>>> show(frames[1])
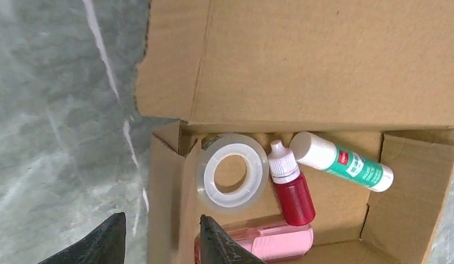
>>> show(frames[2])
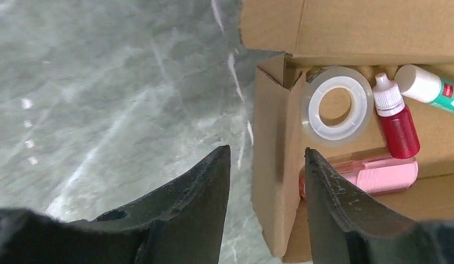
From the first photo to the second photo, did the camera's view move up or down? down
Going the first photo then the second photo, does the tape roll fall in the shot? no
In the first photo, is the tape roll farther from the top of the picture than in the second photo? yes
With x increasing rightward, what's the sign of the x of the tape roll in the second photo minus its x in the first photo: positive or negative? positive
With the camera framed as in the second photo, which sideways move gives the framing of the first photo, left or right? right
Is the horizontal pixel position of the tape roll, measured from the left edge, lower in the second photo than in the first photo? no
